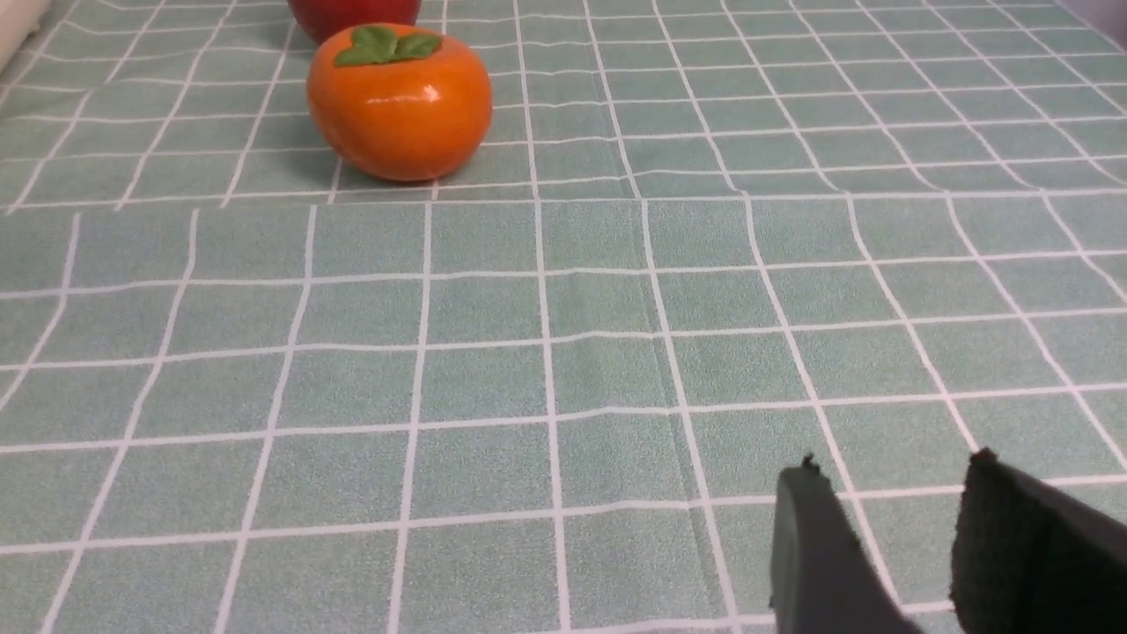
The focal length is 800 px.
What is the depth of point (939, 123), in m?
0.432
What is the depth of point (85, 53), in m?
0.498
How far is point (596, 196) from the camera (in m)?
0.383
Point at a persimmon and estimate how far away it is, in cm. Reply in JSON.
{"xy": [398, 101], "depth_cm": 34.6}
